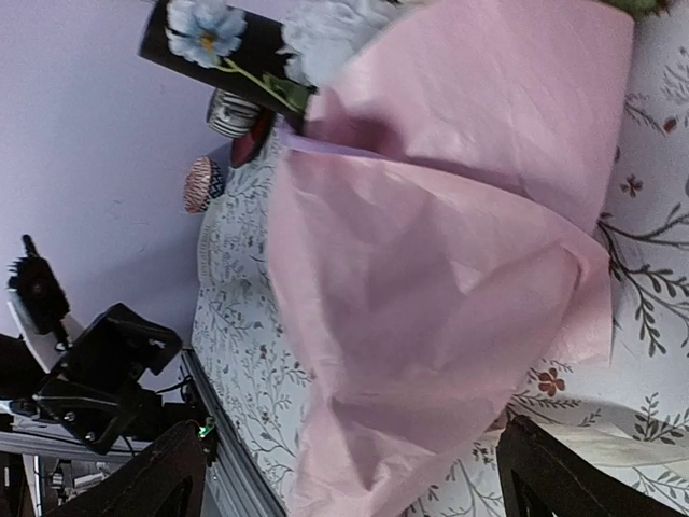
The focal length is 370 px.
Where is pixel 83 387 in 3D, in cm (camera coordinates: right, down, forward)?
(-17.0, 8.5, 18.5)

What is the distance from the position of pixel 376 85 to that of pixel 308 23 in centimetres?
8.8

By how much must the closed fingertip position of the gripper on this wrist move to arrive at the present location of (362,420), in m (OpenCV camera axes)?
(0.004, 0.007, 0.031)

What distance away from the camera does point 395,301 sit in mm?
123

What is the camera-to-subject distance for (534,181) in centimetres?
10.7

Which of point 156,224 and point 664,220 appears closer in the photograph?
point 664,220

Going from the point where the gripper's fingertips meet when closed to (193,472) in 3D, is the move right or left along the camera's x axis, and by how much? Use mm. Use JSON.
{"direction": "left", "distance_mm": 46}

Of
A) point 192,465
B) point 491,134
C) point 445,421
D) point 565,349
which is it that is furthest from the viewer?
point 565,349

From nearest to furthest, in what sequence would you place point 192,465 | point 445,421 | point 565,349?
point 192,465
point 445,421
point 565,349

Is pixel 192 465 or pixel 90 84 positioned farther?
pixel 90 84

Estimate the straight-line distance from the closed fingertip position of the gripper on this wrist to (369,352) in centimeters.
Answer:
3.5

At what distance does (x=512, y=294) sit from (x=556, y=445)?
0.055m

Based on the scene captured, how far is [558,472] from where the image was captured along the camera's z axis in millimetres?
63

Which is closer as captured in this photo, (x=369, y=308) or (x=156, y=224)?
(x=369, y=308)

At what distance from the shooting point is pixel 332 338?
0.412 feet

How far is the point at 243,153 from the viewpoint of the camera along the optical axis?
567 mm

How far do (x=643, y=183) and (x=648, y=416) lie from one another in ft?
0.343

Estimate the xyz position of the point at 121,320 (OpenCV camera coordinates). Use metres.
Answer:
(-0.172, 0.049, 0.242)

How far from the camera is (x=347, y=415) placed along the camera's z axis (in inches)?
4.89

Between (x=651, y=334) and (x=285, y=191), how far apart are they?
0.168 meters

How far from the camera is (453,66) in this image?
0.108 metres

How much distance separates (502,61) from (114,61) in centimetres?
76.8

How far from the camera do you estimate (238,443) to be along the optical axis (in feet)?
1.436

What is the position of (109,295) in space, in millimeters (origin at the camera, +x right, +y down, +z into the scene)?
(-493, 81, 650)

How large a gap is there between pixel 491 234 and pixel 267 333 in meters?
0.341

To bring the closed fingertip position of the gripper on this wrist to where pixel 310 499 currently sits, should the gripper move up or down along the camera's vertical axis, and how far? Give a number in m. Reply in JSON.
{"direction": "down", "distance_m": 0.069}

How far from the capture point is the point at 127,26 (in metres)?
0.558
